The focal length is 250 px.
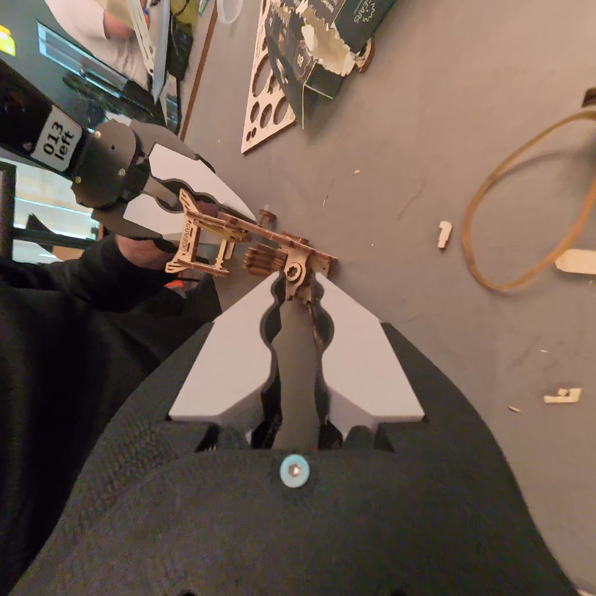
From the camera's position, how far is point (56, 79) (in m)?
2.273

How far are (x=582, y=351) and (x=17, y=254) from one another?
127.91 inches

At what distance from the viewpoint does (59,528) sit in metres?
0.045

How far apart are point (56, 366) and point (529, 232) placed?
27.1 cm

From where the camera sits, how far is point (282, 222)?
196 millimetres

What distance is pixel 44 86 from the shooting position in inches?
89.58

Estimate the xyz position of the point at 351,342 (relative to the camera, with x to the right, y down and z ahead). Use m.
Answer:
(0.018, 0.015, 0.086)

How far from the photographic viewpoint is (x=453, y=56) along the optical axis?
0.353ft

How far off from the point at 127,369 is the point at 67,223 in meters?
4.651

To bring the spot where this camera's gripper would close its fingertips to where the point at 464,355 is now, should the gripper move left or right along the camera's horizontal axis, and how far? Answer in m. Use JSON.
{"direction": "right", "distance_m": 0.063}

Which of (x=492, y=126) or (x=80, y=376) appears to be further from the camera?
(x=80, y=376)

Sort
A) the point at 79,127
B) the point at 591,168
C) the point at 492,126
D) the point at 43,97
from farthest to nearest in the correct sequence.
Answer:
the point at 79,127 → the point at 43,97 → the point at 492,126 → the point at 591,168

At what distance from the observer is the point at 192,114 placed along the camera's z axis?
0.422 meters

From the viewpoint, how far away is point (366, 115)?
5.54 inches

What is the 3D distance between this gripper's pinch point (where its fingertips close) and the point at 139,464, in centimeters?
11.6

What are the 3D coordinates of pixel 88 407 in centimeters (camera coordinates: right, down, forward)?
(-14.2, 7.4, 17.0)

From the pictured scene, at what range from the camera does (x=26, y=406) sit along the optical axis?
0.147 meters

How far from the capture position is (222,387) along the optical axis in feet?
0.230

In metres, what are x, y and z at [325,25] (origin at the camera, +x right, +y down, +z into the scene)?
(0.015, -0.144, 0.132)

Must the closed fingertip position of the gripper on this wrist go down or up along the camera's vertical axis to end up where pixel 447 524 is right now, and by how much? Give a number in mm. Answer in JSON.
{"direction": "down", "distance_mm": 54}

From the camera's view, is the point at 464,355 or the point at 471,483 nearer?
the point at 471,483

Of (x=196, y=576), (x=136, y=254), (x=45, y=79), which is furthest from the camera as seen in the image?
(x=45, y=79)

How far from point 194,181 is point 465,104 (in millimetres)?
171

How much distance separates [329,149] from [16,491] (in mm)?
257

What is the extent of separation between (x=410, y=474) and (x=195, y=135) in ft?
1.614

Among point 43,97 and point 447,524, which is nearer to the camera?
point 447,524

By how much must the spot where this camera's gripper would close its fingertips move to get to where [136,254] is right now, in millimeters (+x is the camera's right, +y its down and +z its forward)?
(-177, -32, 121)
